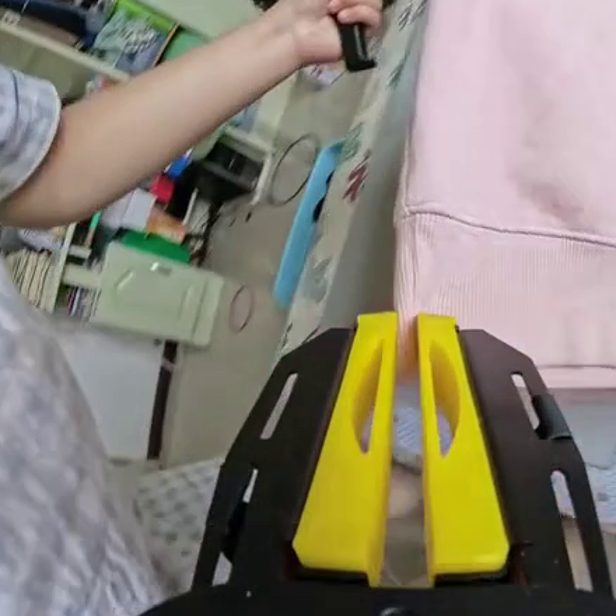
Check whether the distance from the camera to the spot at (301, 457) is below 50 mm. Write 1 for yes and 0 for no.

0

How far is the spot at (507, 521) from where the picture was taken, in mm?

57 mm.

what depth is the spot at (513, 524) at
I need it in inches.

2.2 in.

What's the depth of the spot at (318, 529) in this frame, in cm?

6.3 cm.

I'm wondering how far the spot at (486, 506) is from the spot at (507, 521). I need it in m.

0.005 m.

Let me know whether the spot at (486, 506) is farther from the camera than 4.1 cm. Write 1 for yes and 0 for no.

1

